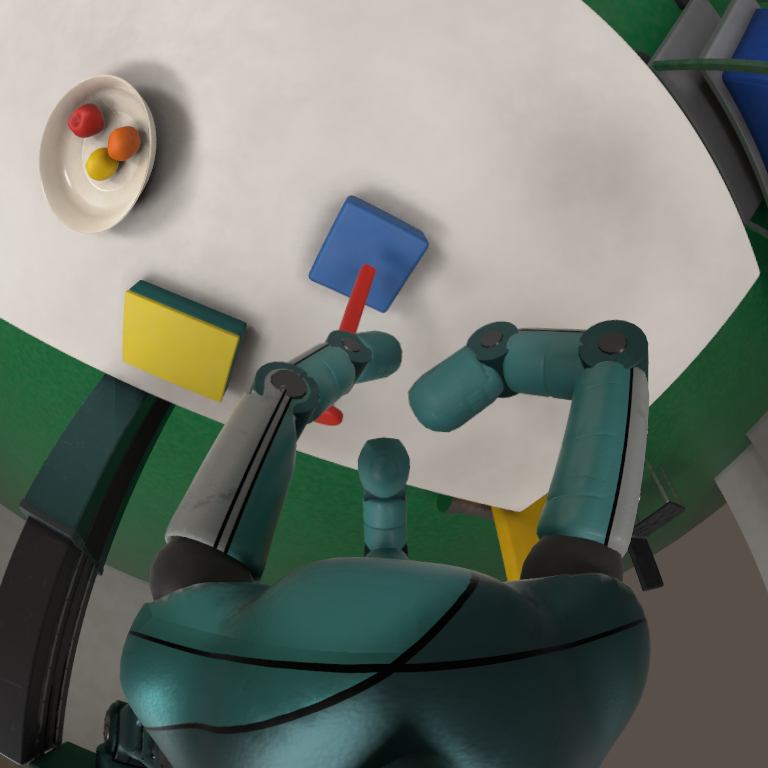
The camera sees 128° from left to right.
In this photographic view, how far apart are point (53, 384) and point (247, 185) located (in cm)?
223.4

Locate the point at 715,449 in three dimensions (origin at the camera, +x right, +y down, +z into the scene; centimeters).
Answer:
(315.7, 62.4, 213.3)

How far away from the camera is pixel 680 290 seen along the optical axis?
407 mm

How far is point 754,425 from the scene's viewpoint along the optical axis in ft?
6.477

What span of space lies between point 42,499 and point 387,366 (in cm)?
56.1

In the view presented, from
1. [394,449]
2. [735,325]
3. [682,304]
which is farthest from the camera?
[735,325]

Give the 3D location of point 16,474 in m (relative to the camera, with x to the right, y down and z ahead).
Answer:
(-4.339, 1.069, 2.254)

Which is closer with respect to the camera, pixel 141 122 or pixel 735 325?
pixel 141 122

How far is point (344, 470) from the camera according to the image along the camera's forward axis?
1.914 m

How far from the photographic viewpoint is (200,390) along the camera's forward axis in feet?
1.520

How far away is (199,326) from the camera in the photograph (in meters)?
0.395

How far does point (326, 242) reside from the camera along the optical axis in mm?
333

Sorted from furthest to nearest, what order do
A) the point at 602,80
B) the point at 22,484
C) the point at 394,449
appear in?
1. the point at 22,484
2. the point at 602,80
3. the point at 394,449

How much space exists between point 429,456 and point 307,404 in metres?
0.578

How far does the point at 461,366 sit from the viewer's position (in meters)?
0.094

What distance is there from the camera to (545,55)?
223 mm

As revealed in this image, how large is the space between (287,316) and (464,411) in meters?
0.391

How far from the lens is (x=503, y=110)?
276 mm

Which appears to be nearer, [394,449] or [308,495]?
[394,449]

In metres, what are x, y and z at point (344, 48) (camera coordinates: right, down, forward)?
(-0.041, -0.346, 0.231)

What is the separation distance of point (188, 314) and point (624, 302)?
24.74 inches

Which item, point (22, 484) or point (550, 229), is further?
point (22, 484)

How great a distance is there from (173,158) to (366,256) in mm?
272
